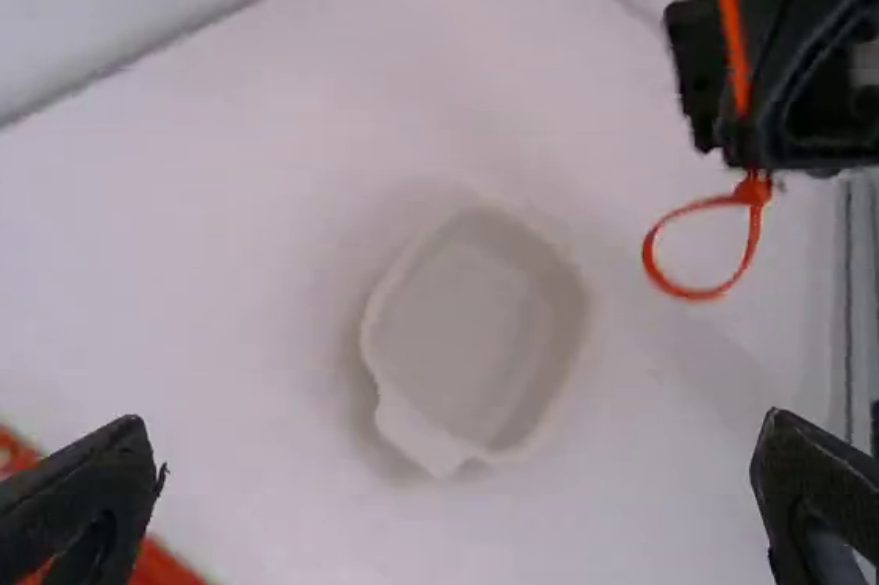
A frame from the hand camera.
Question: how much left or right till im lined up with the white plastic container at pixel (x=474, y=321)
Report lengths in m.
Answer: 0.017 metres to the right

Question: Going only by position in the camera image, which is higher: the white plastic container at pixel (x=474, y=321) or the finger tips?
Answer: the white plastic container at pixel (x=474, y=321)

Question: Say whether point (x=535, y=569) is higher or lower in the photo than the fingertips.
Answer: lower

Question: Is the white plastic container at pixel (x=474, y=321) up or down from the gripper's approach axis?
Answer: down

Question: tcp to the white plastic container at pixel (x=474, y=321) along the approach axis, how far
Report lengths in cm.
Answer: about 31.1 centimetres

